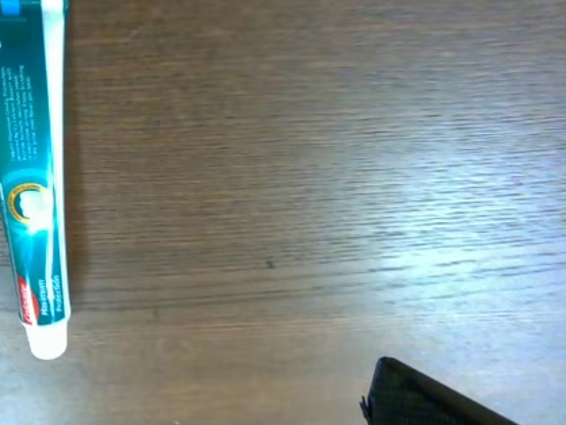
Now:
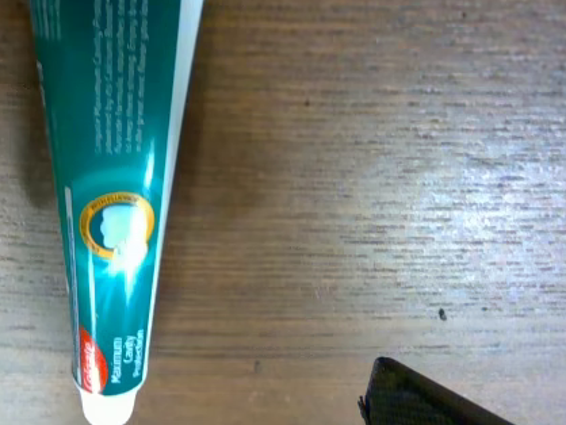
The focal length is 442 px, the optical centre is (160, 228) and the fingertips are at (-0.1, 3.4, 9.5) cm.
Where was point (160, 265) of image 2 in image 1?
[65, 232]
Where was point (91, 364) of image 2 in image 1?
[27, 301]
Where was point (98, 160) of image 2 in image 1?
[14, 164]
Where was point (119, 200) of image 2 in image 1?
[29, 188]
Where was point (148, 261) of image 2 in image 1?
[54, 226]
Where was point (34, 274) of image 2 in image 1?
out of view
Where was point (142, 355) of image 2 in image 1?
[61, 295]
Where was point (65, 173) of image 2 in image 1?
out of view
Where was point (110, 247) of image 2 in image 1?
[27, 216]
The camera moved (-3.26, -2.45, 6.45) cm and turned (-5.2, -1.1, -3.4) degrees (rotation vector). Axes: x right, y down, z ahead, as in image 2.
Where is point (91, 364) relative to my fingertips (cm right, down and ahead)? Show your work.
In image 1: (27, 301)
Lens distortion: small
With the camera's turn undone = (27, 301) rotated by (5.2, 1.1, 3.4) degrees = (35, 252)
Shift in y = 252 - 364 = -112 px
Pixels from centre = 252 - 228 = 24 px
Depth = (focal length * move down - pixels from centre * move ahead) / shift = (442 * (-2.45) - 24 * 6.45) / (-112) = (-1082.9 - 154.8) / (-112) = -1237.7 / (-112) = 11.1 cm
Right of the camera = (x - centre x) * depth / focal length = (91 - 160) * 11.1 / 442 = -1.7 cm
Down from the camera = (y - centre y) * depth / focal length = (364 - 228) * 11.1 / 442 = 3.4 cm
From the fingertips = (right, down, depth) - fingertips = (-1.7, 3.4, 11.1) - (-0.1, 3.4, 9.5) = (-1.6, 0.0, 1.6) cm
Is that point where the fingertips would close? maybe
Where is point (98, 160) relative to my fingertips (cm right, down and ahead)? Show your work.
In image 1: (14, 164)
Lens distortion: small
With the camera's turn undone = (14, 164) rotated by (5.2, 1.1, 3.4) degrees = (26, 114)
Shift in x = 26 - 98 = -72 px
Pixels from centre = 26 - 160 = -134 px
Depth = (focal length * move right - pixels from centre * move ahead) / shift = (442 * (-3.26) - (-134) * 6.45) / (-72) = (-1440.92 - (-864.3)) / (-72) = -576.62 / (-72) = 8.0 cm
Right of the camera = (x - centre x) * depth / focal length = (98 - 160) * 8.0 / 442 = -1.1 cm
Down from the camera = (y - centre y) * depth / focal length = (160 - 228) * 8.0 / 442 = -1.2 cm
From the fingertips = (right, down, depth) - fingertips = (-1.1, -1.2, 8.0) - (-0.1, 3.4, 9.5) = (-1.0, -4.6, -1.5) cm
Is that point where the fingertips would close? no
